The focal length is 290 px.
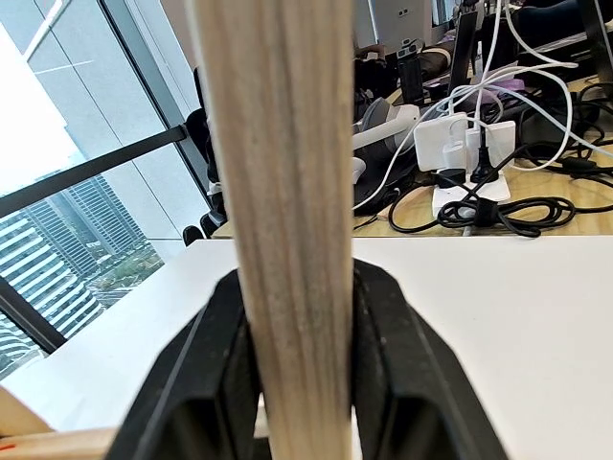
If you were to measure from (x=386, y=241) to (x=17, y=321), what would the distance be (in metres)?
1.418

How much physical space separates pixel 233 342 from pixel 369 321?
0.029 metres

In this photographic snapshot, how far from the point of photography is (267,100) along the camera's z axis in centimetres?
5.2

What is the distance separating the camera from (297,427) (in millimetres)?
79

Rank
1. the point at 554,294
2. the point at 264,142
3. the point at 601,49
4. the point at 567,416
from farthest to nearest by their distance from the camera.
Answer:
the point at 601,49, the point at 554,294, the point at 567,416, the point at 264,142

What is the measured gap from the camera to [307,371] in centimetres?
7.1

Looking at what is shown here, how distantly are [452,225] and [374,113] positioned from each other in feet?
1.050

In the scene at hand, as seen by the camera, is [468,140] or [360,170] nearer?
[468,140]

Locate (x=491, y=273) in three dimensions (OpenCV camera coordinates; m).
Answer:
(0.185, 0.027, 0.291)

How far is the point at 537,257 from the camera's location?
0.288 metres

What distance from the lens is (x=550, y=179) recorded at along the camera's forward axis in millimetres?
410

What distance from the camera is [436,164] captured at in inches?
19.20

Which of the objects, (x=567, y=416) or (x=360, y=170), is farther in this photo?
(x=360, y=170)

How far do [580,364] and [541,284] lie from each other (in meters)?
0.083

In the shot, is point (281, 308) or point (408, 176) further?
point (408, 176)

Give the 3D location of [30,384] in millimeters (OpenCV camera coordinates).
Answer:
(-381, 190, 396)

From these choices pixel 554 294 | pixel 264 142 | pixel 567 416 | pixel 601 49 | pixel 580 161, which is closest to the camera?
pixel 264 142

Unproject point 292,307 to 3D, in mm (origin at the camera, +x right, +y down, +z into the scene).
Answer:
(-3, 13, 64)

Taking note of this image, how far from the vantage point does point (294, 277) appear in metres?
0.062

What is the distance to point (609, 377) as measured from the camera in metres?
0.184

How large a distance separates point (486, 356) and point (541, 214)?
0.722 ft

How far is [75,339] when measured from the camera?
461 millimetres

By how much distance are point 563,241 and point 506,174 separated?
19.2 centimetres
